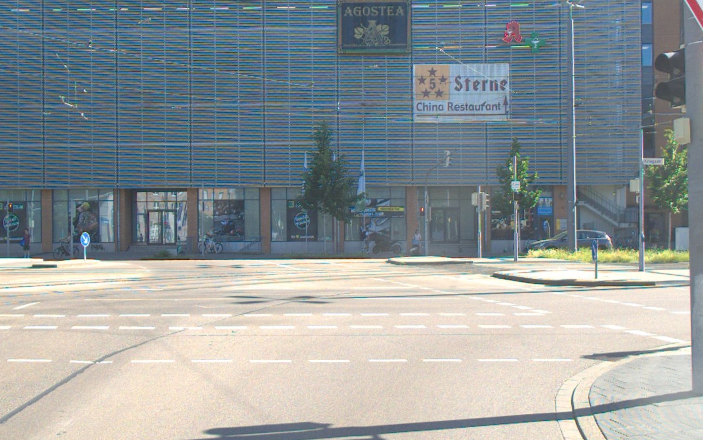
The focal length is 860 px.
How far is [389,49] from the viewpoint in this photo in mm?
62479

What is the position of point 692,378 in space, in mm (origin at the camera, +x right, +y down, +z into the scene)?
(3409, 1518, 8783)

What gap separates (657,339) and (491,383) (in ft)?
15.1

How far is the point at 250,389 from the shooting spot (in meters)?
8.20

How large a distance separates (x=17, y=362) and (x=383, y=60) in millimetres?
55117

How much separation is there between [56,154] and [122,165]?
4.90 meters

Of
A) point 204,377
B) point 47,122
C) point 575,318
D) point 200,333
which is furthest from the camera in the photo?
point 47,122

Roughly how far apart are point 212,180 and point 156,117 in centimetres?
601

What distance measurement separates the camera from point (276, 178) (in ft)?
205

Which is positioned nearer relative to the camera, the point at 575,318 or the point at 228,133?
the point at 575,318

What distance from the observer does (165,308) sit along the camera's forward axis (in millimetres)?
15612

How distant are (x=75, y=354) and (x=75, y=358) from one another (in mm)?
288

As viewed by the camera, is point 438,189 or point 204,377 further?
point 438,189

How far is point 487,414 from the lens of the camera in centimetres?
743

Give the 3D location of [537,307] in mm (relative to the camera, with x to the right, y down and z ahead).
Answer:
(3530, 1590, 16503)

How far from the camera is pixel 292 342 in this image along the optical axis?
11521mm

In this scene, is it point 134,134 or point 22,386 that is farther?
point 134,134

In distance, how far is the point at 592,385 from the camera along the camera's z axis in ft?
29.3

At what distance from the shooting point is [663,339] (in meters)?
12.4

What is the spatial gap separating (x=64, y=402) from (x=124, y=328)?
5.32 metres

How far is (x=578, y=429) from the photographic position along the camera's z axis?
6929 millimetres

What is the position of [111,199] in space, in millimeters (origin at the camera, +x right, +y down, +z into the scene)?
(-17685, -1406, 62721)

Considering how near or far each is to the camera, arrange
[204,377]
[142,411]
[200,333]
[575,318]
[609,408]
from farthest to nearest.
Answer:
[575,318] → [200,333] → [204,377] → [609,408] → [142,411]
